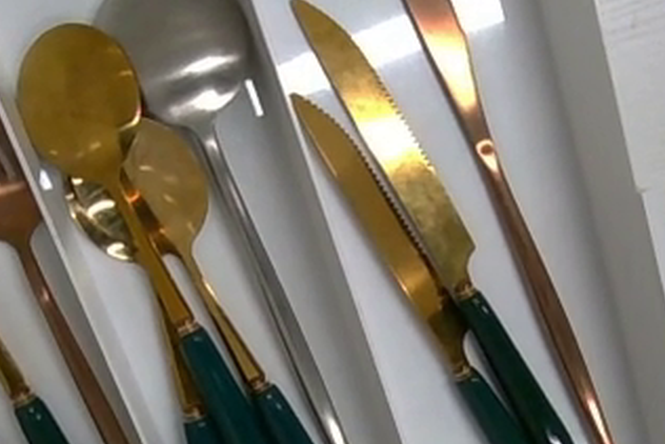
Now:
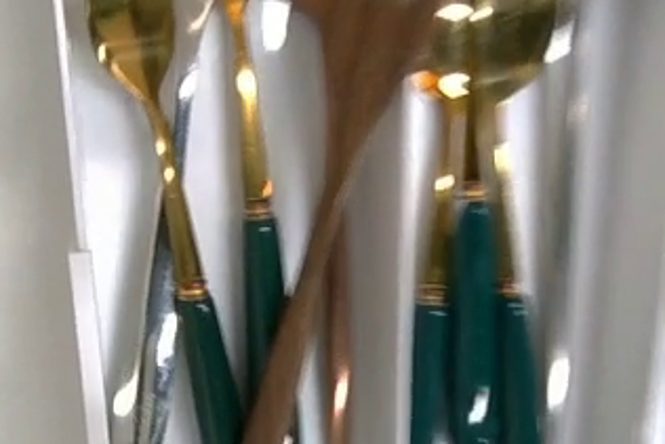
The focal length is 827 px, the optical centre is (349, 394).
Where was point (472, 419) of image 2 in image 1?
out of view
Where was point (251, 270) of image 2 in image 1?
[34, 442]
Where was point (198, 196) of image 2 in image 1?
out of view
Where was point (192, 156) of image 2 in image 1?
out of view
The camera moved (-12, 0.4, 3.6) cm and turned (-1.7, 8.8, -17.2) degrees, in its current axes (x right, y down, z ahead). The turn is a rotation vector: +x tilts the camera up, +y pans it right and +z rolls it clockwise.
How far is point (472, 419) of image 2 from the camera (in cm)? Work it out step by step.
Same point in image 1: out of view, so can't triangulate
Estimated depth: about 25.5 cm
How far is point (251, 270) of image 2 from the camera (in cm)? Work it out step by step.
Same point in image 1: (34, 442)
Lens distortion: small
Corrected for the turn = (34, 442) rotated by (1.7, -8.8, 17.2) degrees = (-116, 298)
Shift in x = -116 - 251 = -367 px
Pixels from centre = -116 - 349 = -465 px
Depth = (focal length * move right - pixels from centre * move ahead) / shift = (827 * (-12) - (-465) * 3.6) / (-367) = (-9924 - (-1674)) / (-367) = -8250 / (-367) = 22.5 cm
